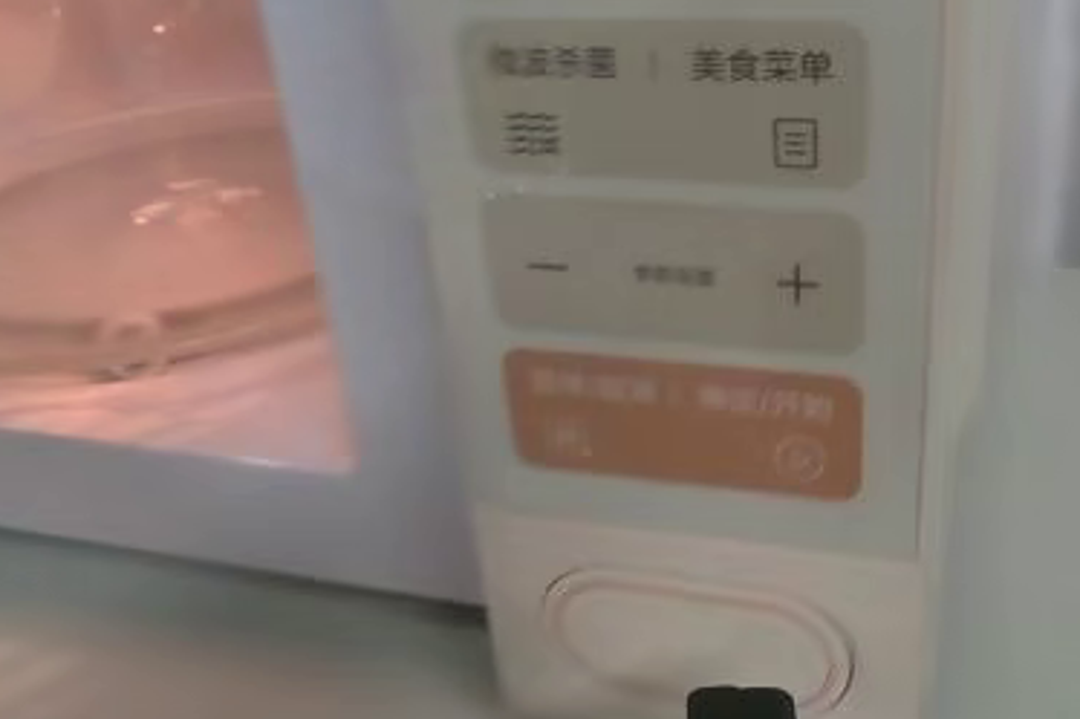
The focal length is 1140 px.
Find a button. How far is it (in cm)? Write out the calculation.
Location: (720, 275)
Edge pixels: (491, 264), (860, 285)
Size in the image = √((860 − 491)² + (285 − 264)²) = 370 px
Physical size ≈ 5.8 cm
Distance from the camera = focal length × physical size ÷ size in the image = 1140 × 5.8 ÷ 370 = 17.9 cm
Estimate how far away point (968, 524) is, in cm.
30.0
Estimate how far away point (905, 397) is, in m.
0.173
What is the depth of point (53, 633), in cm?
27.5
